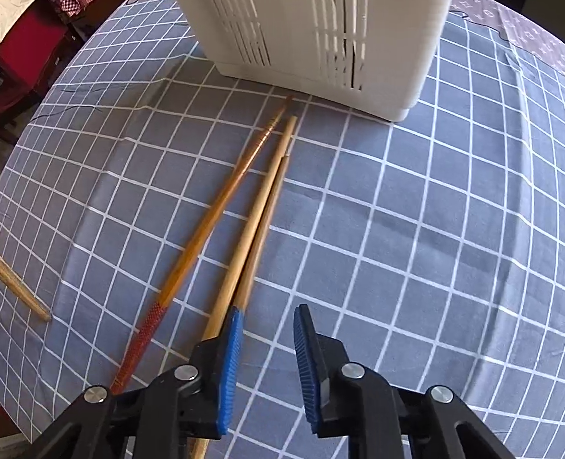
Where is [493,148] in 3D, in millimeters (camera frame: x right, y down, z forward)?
(133, -52, 146)

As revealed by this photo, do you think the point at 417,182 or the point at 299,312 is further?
the point at 417,182

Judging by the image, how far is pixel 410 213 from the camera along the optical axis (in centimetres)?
14.4

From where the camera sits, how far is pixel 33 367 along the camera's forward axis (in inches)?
5.89

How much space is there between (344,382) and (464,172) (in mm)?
136

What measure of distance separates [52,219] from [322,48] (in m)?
0.220

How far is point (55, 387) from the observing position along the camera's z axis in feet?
0.470

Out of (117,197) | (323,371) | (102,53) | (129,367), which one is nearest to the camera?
(323,371)

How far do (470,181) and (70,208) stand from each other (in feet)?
0.876

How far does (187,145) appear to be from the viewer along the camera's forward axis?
174mm

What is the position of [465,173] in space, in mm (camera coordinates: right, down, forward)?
(105, -33, 145)

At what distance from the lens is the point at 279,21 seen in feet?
0.380

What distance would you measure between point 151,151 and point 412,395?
192mm

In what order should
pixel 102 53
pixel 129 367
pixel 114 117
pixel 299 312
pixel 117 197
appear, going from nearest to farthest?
pixel 299 312 → pixel 129 367 → pixel 117 197 → pixel 114 117 → pixel 102 53

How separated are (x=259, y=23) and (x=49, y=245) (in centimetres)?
20.9

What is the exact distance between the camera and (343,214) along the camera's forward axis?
0.149 meters

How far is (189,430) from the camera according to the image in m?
0.057

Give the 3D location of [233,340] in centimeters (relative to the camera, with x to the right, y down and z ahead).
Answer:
(-1.6, 3.7, 9.4)

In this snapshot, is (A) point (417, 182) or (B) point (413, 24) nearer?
(B) point (413, 24)

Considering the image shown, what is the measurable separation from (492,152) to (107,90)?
0.299m

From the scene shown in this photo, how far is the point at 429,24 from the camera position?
0.083 meters

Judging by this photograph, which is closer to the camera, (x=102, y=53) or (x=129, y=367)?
(x=129, y=367)

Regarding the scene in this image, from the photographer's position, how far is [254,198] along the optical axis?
15.8 centimetres
